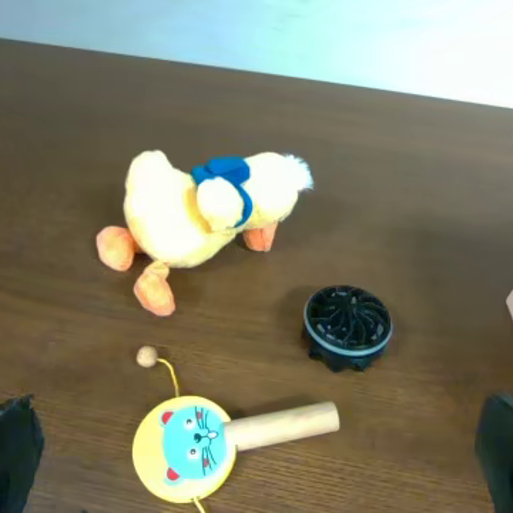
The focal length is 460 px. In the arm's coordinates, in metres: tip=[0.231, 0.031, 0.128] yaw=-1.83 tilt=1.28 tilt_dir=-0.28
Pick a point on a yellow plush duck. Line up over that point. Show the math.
Yellow plush duck: at (190, 208)
Going straight down, the gripper lands: below the picture
Error right in the picture ≈ -0.038 m
Error up in the picture ≈ 0.178 m
Picture right, in the arm's axes = (cos(yaw), sin(yaw)) = (cos(-1.83), sin(-1.83)) = (-0.256, -0.967)
Picture up, in the arm's axes = (-sin(yaw), cos(yaw)) = (0.967, -0.256)
Move = error right × picture right + error up × picture up = -0.038 × (-0.256, -0.967) + 0.178 × (0.967, -0.256) = (0.182, -0.009) m
Goal = tip + move = (0.231, 0.031) + (0.182, -0.009) = (0.413, 0.022) m
Length of the move = √(0.182² + (-0.009)²) = 0.182 m
Lined up to begin with (within 0.02 m)? 0.182 ≥ 0.02, so no
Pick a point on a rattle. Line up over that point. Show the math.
Rattle: at (190, 439)
Going straight down, the gripper lands: below the picture
Error right in the picture ≈ -0.024 m
Error up in the picture ≈ 0.057 m
Picture right, in the arm's axes = (cos(yaw), sin(yaw)) = (cos(-1.83), sin(-1.83)) = (-0.256, -0.967)
Picture up, in the arm's axes = (-sin(yaw), cos(yaw)) = (0.967, -0.256)
Move = error right × picture right + error up × picture up = -0.024 × (-0.256, -0.967) + 0.057 × (0.967, -0.256) = (0.061, 0.009) m
Goal = tip + move = (0.231, 0.031) + (0.061, 0.009) = (0.292, 0.040) m
Length of the move = √(0.061² + 0.009²) = 0.062 m
Lined up to begin with (within 0.02 m)? 0.062 ≥ 0.02, so no
